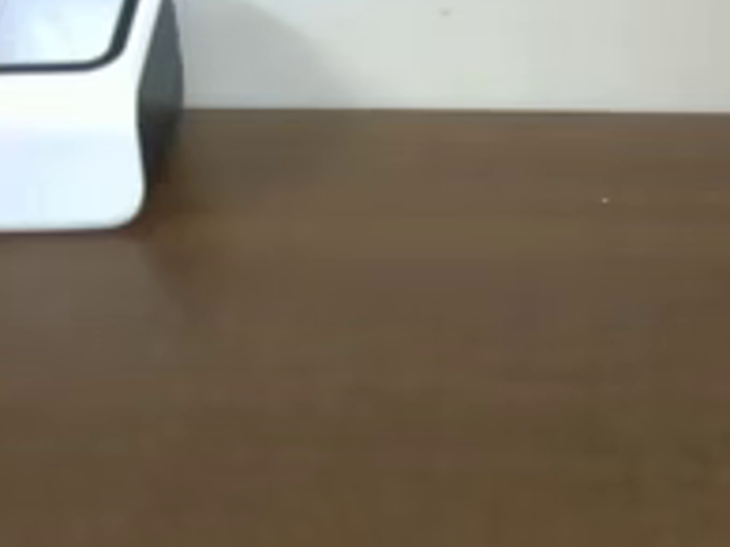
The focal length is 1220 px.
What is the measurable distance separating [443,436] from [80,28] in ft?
0.874

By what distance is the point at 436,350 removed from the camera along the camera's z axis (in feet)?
1.452

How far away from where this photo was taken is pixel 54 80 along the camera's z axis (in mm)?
529

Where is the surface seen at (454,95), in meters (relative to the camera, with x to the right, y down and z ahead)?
(0.049, -0.093, 0.634)

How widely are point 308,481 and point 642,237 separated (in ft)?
0.629

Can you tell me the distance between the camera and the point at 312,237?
0.527 metres

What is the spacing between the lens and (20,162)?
1.756 feet

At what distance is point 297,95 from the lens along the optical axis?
0.652 metres

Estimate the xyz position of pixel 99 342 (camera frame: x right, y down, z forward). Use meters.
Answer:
(-0.094, 0.025, 0.471)

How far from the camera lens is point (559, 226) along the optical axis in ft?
1.698

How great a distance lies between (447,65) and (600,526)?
1.080ft

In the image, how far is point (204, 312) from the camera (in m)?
0.482

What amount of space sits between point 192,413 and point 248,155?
208mm

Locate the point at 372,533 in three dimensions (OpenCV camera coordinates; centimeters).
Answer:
(0.4, 7.6, 36.3)

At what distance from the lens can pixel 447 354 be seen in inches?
17.30

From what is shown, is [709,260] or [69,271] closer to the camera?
[709,260]

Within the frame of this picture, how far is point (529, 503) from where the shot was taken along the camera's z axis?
0.365m

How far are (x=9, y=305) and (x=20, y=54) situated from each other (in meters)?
0.114

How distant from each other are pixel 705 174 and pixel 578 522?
24.7 cm
